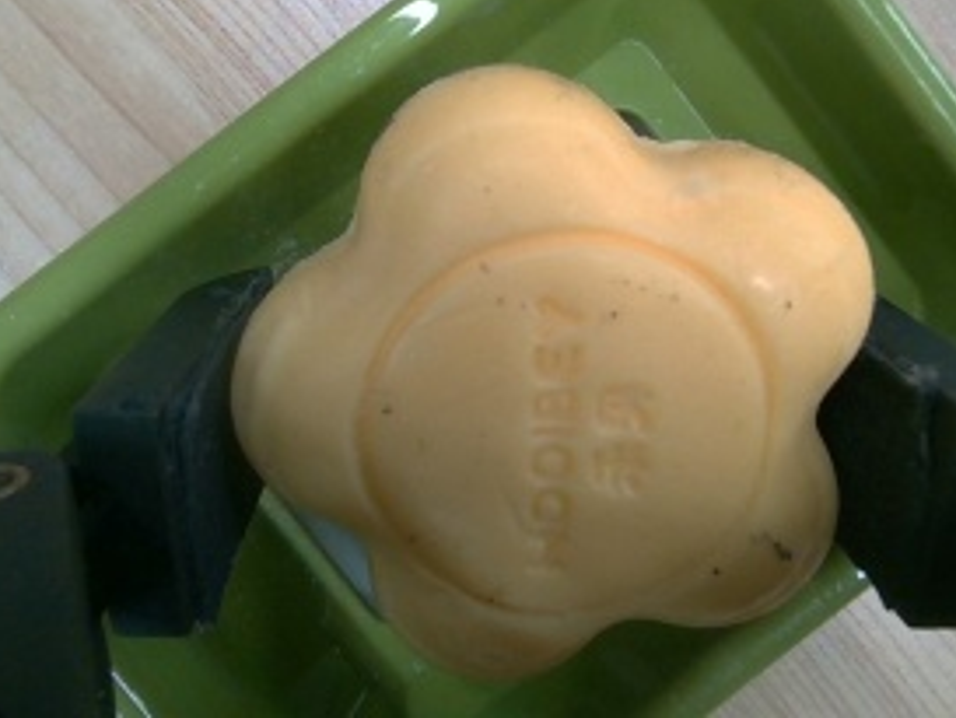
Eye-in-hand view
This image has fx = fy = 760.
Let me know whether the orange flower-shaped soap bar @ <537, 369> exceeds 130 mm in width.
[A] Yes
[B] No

[B] No

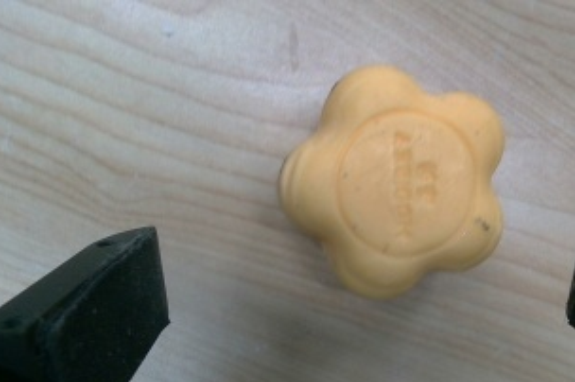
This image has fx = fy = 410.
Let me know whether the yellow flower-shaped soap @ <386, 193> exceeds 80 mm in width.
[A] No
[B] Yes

[A] No

